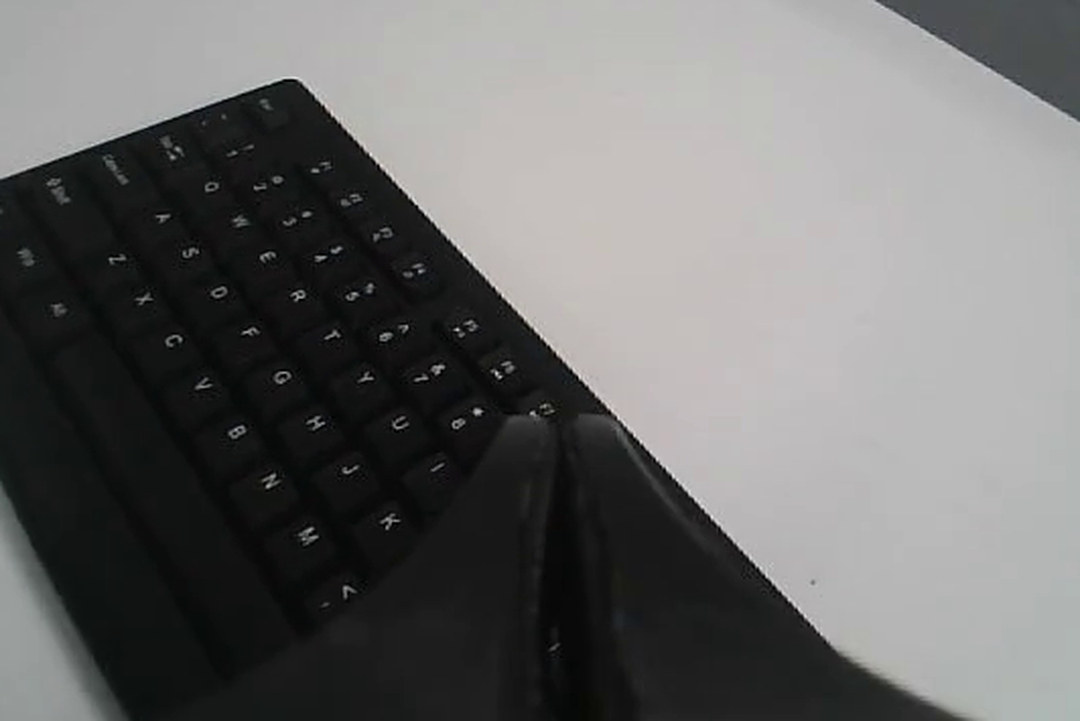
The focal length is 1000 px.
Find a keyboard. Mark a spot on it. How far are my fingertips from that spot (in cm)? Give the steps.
Where the fingertips would meet: pixel (558, 541), depth ≈ 12.0 cm
Keyboard: pixel (236, 374), depth ≈ 29.2 cm
Forward = object depth − fingertip depth = 29.2 − 12.0 = 17.2 cm
Right of the fingertips ≈ -9.2 cm
Down from the fingertips ≈ 0.0 cm
Distance = √(forward² + right² + down²) = √(17.2² + (-9.2)² + 0.0²) = 19.5 cm
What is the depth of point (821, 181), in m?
0.43
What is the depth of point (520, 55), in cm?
45.2
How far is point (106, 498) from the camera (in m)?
0.27
